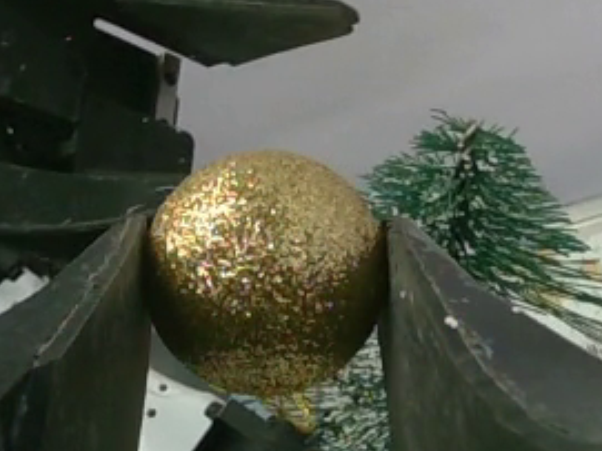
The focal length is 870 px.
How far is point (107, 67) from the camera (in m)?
0.321
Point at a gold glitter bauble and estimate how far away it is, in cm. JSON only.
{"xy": [265, 272], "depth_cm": 12.1}
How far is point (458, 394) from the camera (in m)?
0.074
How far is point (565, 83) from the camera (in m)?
0.706
